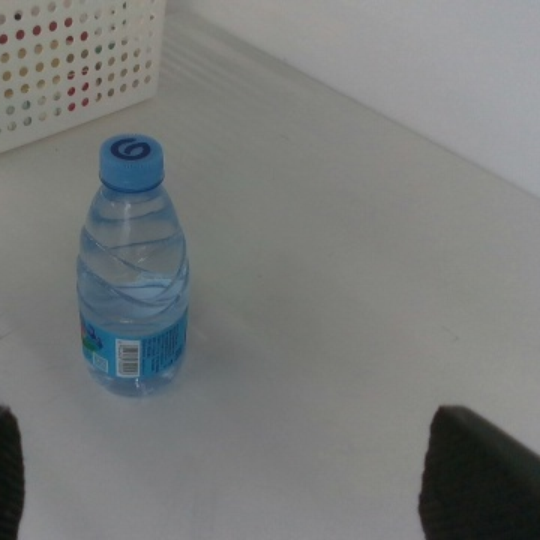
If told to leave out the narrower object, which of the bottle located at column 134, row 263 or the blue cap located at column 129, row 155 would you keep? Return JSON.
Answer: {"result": "the bottle"}
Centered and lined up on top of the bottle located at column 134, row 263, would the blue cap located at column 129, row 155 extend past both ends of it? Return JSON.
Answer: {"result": "no"}
